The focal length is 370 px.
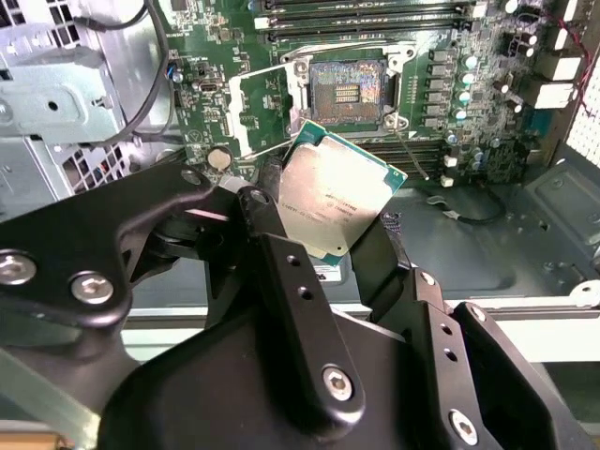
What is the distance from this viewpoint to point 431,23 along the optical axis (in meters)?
0.267

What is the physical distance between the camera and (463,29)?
26.1 cm

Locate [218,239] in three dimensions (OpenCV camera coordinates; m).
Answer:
(-0.024, 0.005, 0.110)

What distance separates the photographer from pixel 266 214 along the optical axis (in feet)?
0.354

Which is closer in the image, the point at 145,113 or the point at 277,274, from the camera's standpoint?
the point at 277,274

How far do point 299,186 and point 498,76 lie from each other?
235mm

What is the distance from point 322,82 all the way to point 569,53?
17.4 centimetres

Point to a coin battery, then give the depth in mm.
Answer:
(219,157), 329 mm

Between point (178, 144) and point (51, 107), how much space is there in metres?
0.122

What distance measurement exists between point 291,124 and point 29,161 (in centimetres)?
19.0

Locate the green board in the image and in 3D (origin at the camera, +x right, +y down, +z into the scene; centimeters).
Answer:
(487, 112), at (15.6, -9.2, 30.4)

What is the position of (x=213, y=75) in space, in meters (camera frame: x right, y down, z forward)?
(-0.068, -0.117, 0.293)

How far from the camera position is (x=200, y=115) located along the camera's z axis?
0.313 metres

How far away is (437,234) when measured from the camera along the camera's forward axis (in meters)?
0.299

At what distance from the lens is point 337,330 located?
7.4 cm

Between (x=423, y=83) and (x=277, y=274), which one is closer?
(x=277, y=274)

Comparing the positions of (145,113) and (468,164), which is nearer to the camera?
(145,113)

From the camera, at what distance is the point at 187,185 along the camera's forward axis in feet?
0.330

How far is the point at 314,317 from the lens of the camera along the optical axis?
0.074 m
